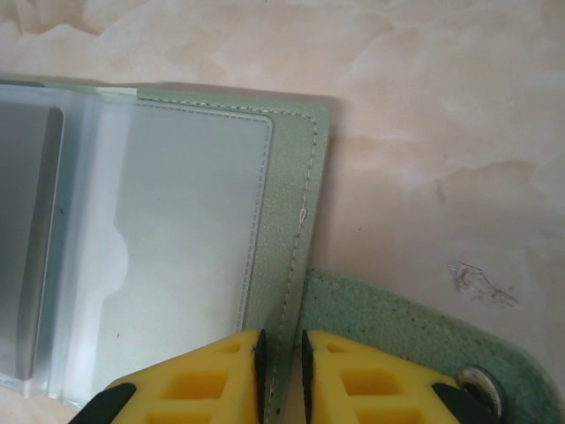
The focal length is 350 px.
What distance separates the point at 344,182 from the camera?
0.304ft

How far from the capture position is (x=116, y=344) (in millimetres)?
106

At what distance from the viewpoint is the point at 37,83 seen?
0.401 ft

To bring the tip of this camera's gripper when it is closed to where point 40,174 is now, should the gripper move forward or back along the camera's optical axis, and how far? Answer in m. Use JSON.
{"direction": "forward", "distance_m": 0.019}

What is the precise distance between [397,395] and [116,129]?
0.10 meters

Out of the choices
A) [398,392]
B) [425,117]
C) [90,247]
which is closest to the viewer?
[398,392]

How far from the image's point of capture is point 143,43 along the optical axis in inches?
4.35

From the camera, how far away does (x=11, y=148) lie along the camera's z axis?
4.62 inches

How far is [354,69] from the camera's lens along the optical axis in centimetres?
9.2

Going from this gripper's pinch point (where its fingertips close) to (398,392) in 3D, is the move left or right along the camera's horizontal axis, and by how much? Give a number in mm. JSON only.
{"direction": "right", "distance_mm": 21}

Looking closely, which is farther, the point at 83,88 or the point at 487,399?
the point at 83,88

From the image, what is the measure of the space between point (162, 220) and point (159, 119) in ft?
0.10

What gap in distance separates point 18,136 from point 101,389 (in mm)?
88

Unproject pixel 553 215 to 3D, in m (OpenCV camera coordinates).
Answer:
(0.063, 0.000, 0.079)

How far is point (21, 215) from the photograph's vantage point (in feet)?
0.37

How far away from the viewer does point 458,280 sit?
8.5 centimetres

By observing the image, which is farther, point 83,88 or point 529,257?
point 83,88

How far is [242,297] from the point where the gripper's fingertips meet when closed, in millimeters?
18

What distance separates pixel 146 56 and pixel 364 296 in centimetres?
9.8

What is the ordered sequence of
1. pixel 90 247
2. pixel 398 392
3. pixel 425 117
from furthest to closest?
pixel 90 247, pixel 425 117, pixel 398 392

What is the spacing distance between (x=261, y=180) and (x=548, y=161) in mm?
69

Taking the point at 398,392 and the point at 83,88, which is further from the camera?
the point at 83,88

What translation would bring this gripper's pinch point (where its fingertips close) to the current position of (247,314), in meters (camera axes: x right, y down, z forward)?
(-0.010, -0.008, 0.002)

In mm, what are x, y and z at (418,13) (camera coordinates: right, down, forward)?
(35, -52, 88)

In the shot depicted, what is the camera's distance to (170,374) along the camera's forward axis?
68 millimetres

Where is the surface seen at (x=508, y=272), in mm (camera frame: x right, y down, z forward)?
(54, 13, 82)

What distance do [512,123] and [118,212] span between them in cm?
11.0
